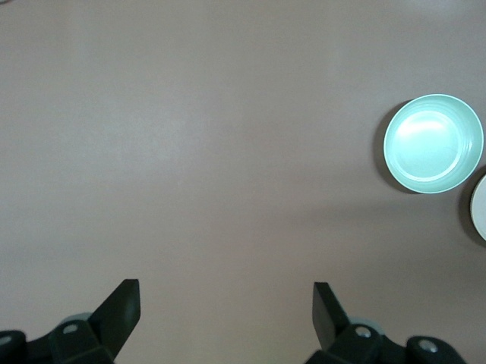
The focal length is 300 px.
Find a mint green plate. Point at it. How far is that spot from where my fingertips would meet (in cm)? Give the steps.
Where the fingertips would meet: at (226, 296), depth ≈ 16.4 cm
Mint green plate: at (434, 139), depth ≈ 60.2 cm
Forward = object depth - fingertip depth = 60.2 - 16.4 = 43.8 cm
Right of the fingertips ≈ 40.1 cm
Down from the fingertips ≈ -15.6 cm
Straight-line distance = √(forward² + right² + down²) = √(43.8² + 40.1² + (-15.6)²) = 61.4 cm
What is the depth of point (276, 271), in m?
0.646
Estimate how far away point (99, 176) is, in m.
0.629
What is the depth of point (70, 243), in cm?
64.7
